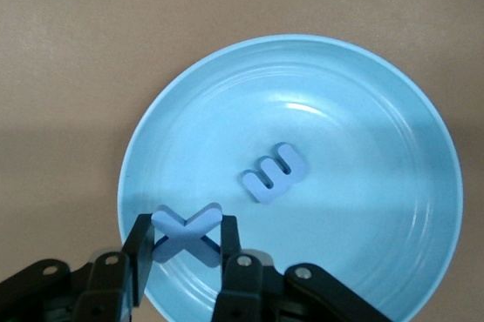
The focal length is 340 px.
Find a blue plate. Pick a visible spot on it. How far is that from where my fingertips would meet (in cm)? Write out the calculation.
Where the fingertips would meet: at (186, 244), depth ≈ 16.4 cm
Blue plate: at (372, 213), depth ≈ 21.4 cm
Ahead = object depth − fingertip depth = 21.4 − 16.4 = 5.0 cm
Right of the fingertips ≈ 11.6 cm
Down from the fingertips ≈ 0.0 cm
Distance = √(ahead² + right² + down²) = √(5.0² + 11.6² + 0.0²) = 12.6 cm
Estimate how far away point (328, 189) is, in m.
0.214
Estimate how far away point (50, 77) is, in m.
0.215
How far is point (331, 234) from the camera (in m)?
0.217
